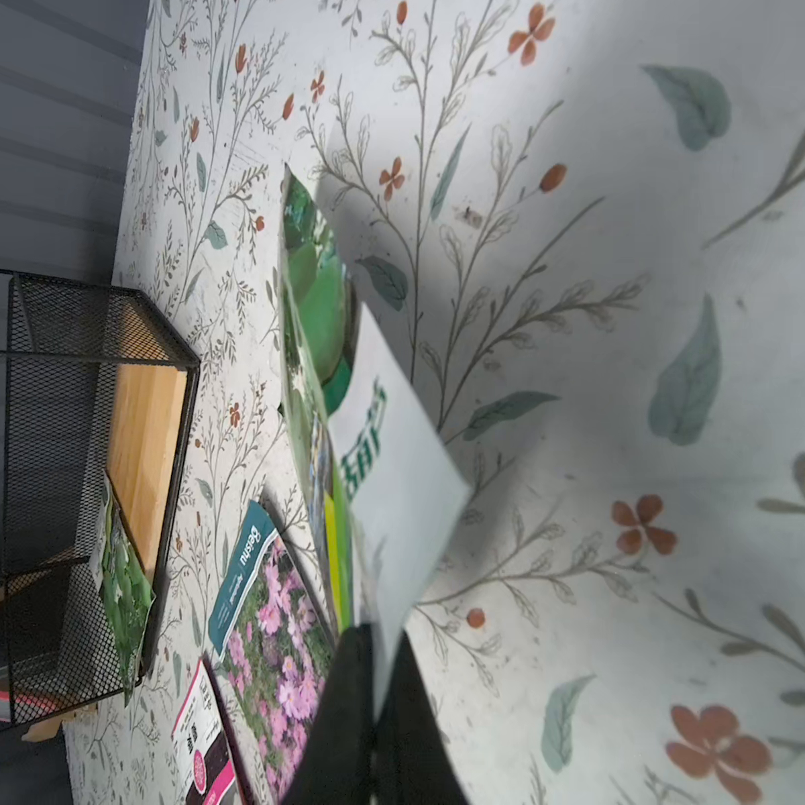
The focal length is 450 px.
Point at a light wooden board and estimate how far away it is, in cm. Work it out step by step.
Location: (150, 387)
Edge pixels: (132, 540), (153, 366)
Apparent span = √((153 - 132)² + (540 - 366)²) = 175 px
True span ≈ 15.0 cm
Depth = focal length × true span / apparent span = 450 × 15.0 / 175 = 38.6 cm
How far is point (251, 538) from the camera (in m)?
0.254
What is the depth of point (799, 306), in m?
0.092
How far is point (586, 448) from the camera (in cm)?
12.3
